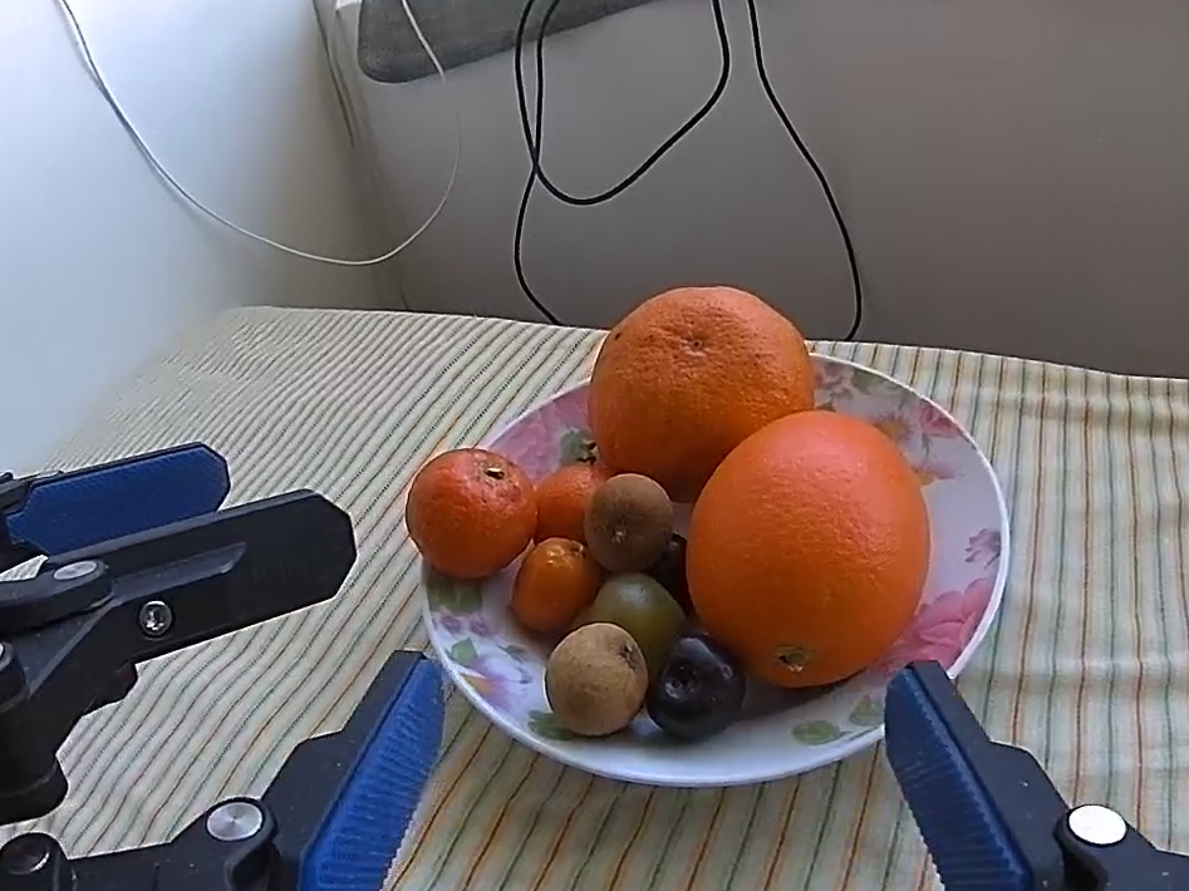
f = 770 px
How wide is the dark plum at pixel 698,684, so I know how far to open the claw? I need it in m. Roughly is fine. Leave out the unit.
0.02
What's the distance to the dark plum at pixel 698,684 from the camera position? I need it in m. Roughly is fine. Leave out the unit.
0.17
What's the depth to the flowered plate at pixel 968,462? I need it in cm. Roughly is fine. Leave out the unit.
23
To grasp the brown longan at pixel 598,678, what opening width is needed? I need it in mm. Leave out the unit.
25
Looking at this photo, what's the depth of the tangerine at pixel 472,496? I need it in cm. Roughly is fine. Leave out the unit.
21
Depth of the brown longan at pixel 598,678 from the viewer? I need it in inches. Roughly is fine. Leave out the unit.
7
